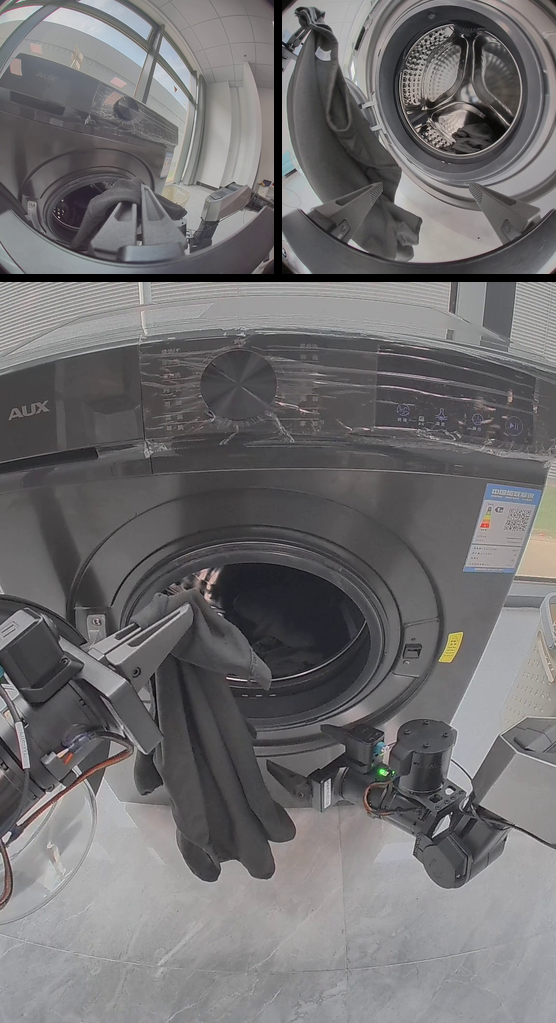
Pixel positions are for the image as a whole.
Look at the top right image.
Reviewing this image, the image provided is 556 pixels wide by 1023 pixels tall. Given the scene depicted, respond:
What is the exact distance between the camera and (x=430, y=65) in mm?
393

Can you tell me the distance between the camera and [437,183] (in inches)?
7.87

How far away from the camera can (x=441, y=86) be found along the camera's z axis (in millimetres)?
396

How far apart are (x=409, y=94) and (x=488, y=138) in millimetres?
384

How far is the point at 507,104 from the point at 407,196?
57.4 cm

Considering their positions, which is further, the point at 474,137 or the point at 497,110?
the point at 497,110

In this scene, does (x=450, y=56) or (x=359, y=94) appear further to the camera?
(x=450, y=56)

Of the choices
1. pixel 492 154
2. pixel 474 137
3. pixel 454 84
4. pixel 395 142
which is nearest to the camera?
pixel 492 154

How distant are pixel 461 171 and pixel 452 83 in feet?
1.167

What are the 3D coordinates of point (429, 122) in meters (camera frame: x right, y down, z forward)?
(0.060, -0.082, 0.516)

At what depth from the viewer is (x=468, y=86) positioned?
30.2 cm

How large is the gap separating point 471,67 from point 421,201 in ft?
1.769

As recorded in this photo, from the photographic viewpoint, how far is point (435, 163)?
21.8cm

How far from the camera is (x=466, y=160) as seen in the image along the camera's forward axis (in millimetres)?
183

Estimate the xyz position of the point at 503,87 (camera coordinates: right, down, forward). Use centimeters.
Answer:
(28.7, -17.1, 21.9)

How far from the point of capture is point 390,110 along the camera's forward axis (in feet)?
0.857

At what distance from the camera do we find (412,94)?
442mm
